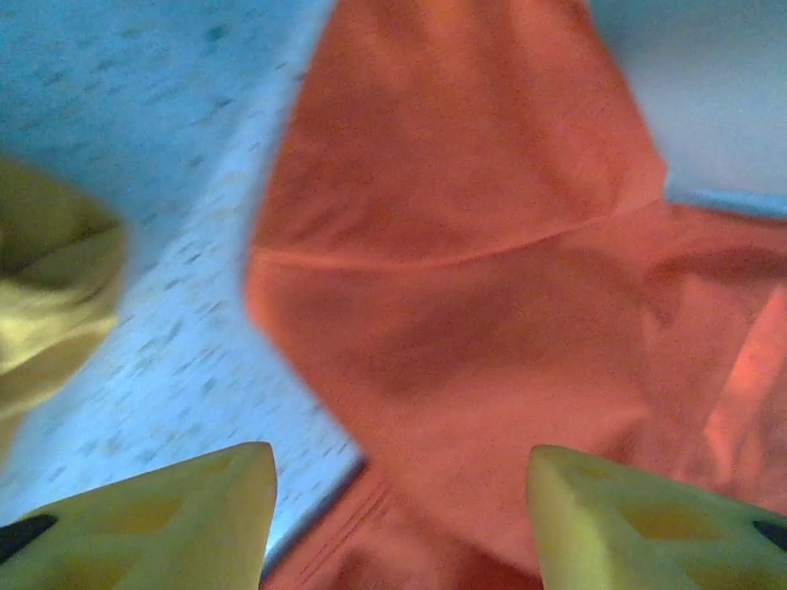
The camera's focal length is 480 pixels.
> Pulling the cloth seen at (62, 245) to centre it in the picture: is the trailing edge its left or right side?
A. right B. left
B
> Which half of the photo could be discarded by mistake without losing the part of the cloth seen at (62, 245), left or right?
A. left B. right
B
